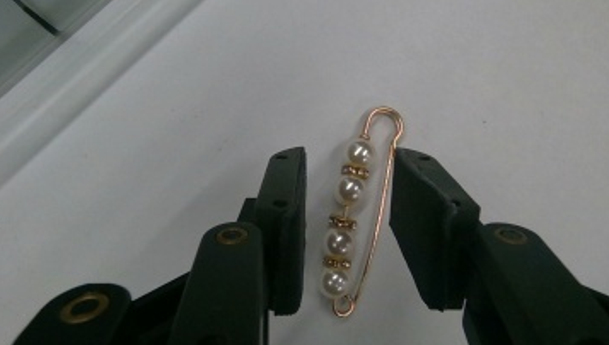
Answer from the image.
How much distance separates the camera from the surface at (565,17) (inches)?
5.9 in
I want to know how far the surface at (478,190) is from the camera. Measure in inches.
5.5 in
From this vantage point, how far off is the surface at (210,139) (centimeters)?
13.8 cm
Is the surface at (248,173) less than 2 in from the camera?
No
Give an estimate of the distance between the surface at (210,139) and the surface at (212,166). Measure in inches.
0.4 in
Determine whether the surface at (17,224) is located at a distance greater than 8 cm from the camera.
Yes
